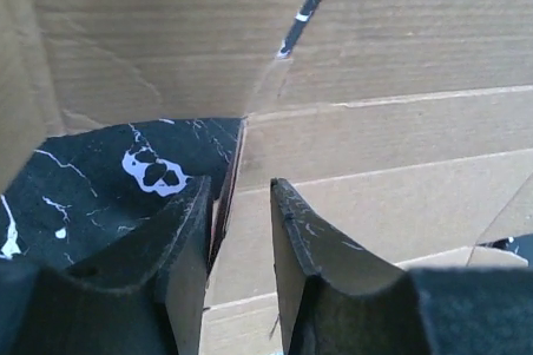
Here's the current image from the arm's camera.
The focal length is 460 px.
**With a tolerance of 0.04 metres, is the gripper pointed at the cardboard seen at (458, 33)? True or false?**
False.

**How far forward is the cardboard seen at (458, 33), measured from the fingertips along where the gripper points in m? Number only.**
0.021

